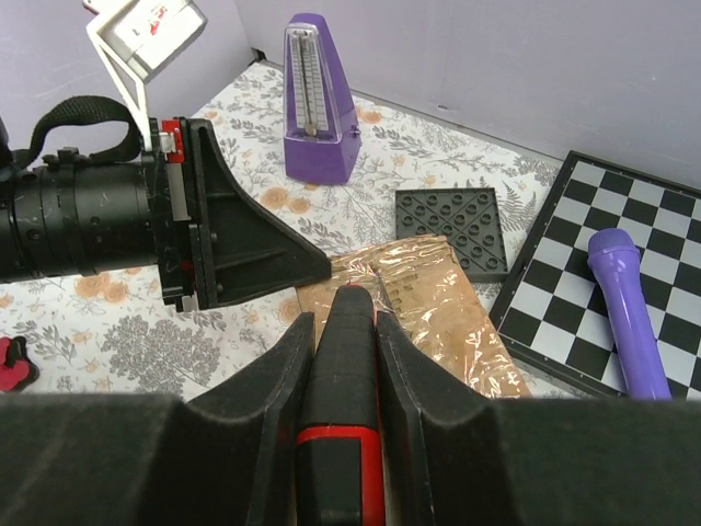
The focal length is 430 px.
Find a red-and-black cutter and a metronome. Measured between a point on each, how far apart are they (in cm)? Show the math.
Red-and-black cutter: at (340, 487), depth ~ 7.8 cm
Metronome: at (322, 134), depth ~ 56.4 cm
Gap in the image plane ~ 21.8 cm
Depth gap = 56.4 - 7.8 = 48.6 cm
Total distance = sqrt(gap in the image plane**2 + depth gap**2) = sqrt(21.8**2 + 48.6**2) = 53.3 cm
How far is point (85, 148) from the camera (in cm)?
63.7
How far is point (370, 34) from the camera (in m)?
0.65
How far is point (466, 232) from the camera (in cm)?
52.7
